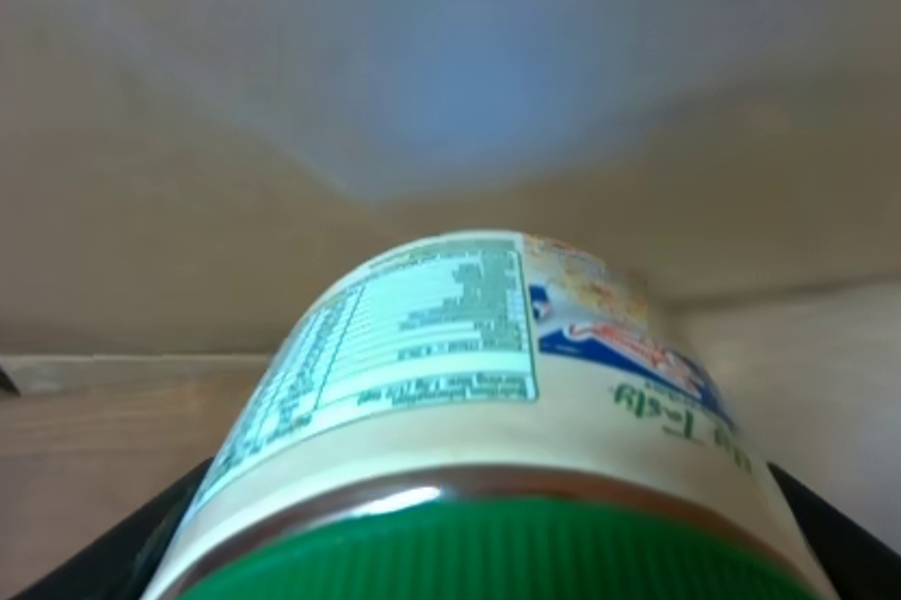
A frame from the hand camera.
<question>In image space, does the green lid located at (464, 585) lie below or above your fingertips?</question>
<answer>Below</answer>
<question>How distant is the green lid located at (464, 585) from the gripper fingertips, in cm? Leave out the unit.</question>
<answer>4.4</answer>
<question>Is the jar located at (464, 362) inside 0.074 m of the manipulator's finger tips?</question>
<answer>Yep</answer>
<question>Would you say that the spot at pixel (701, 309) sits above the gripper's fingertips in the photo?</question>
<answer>Yep</answer>
